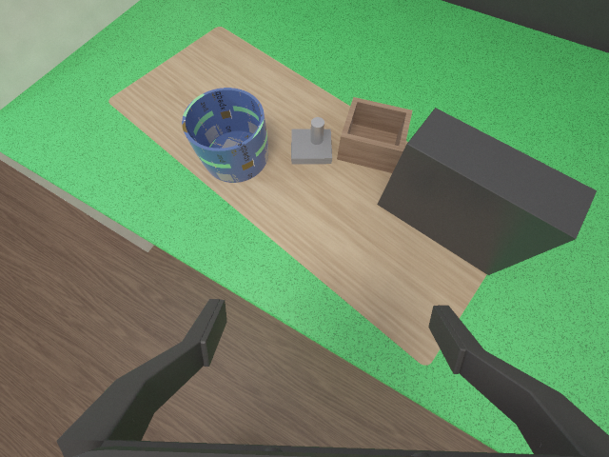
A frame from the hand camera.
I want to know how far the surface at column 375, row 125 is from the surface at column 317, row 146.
Roughly 4 in

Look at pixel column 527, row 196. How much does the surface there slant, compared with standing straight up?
Roughly 90°

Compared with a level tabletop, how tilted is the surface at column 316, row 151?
Roughly 0°

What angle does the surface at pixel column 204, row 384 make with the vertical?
Roughly 90°

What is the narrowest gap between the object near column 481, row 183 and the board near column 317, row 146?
Roughly 4 in

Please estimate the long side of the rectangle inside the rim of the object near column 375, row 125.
Roughly 3 in

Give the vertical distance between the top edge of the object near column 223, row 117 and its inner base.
Roughly 3 in

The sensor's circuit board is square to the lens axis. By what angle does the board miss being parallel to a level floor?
Roughly 23°

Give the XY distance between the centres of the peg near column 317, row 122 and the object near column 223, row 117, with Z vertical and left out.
Roughly 5 in

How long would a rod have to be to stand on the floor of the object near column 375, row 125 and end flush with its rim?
Roughly 2 in

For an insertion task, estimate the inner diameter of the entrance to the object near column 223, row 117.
Roughly 4 in

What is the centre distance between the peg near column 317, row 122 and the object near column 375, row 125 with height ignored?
Roughly 4 in

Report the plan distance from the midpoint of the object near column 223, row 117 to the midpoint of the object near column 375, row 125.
Roughly 9 in

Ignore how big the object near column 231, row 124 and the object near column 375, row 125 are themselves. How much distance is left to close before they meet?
Roughly 4 in

